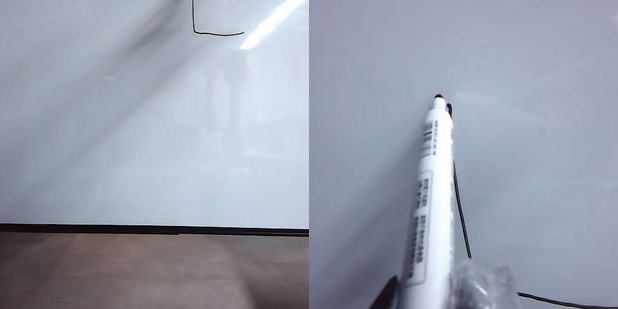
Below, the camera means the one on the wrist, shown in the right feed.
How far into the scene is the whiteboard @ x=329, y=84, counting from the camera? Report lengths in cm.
17.9 centimeters

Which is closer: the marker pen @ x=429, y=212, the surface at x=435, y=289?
the surface at x=435, y=289

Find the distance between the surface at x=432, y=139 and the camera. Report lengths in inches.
5.2 inches

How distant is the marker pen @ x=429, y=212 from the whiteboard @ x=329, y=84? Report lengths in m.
0.108 meters

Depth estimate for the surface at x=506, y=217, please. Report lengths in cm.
18.4 centimeters

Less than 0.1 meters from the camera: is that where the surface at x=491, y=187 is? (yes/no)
no

